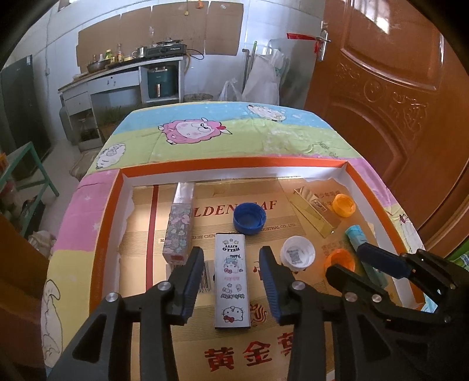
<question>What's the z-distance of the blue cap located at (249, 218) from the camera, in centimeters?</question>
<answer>16.9cm or so.</answer>
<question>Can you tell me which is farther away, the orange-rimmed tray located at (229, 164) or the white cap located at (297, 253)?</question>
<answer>The orange-rimmed tray sits farther back.</answer>
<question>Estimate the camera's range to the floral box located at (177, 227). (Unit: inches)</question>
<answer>Approximately 5.5in.</answer>
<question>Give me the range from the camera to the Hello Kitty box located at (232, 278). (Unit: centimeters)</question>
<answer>12.4cm or so.</answer>
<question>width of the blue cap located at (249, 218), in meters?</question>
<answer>0.031m</answer>
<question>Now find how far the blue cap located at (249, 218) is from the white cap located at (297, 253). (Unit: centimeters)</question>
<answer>~5.5cm</answer>
